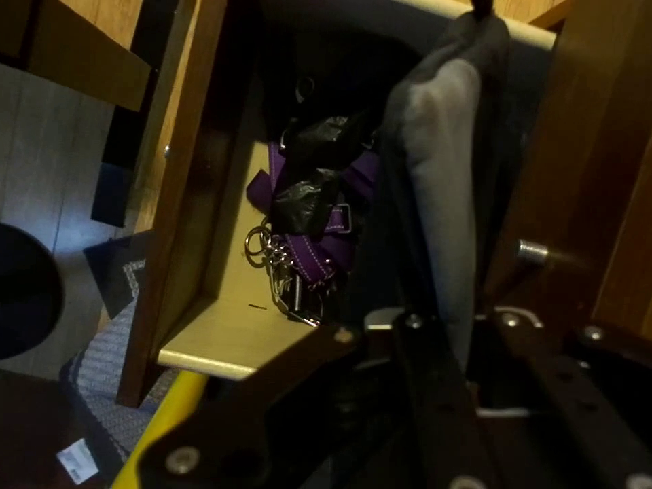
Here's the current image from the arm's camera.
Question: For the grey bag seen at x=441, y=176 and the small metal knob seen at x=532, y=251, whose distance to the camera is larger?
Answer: The small metal knob

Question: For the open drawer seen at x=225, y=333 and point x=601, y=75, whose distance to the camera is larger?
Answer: The open drawer seen at x=225, y=333

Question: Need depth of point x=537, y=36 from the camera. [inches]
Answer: Around 13.4 inches

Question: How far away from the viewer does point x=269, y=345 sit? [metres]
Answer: Around 0.430 metres

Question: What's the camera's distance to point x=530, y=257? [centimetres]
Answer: Around 27.3 centimetres

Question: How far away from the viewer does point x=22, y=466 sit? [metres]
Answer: Around 1.347 metres

